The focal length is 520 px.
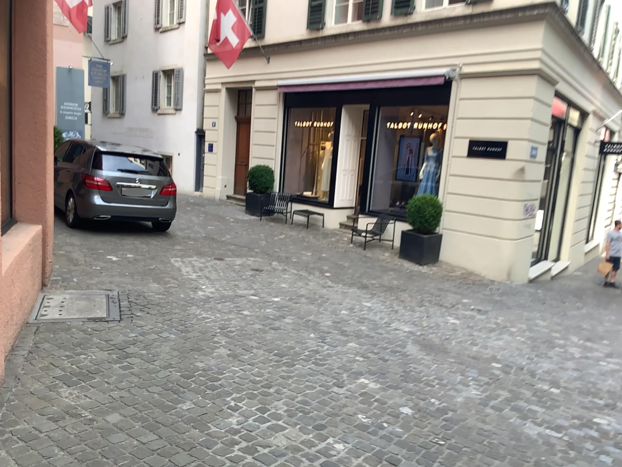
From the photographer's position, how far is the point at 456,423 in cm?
326

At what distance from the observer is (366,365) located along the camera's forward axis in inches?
161

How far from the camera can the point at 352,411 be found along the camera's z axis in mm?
3201

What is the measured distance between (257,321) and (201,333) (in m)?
0.69

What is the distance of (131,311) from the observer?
462cm

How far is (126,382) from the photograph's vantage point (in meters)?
3.20

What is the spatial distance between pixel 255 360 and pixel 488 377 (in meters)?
1.96

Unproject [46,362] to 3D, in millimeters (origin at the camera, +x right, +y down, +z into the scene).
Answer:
(-1650, 816, 3289)

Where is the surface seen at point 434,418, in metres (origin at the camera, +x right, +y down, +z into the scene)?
(0.82, 1.17, 3.28)

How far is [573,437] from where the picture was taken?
333 centimetres

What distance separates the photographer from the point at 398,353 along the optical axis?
4.56 meters

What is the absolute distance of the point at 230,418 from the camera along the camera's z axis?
9.50ft

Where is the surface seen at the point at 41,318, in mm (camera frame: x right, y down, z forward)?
(-2094, 671, 4098)

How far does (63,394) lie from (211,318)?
6.21 ft

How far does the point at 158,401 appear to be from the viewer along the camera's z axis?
299cm
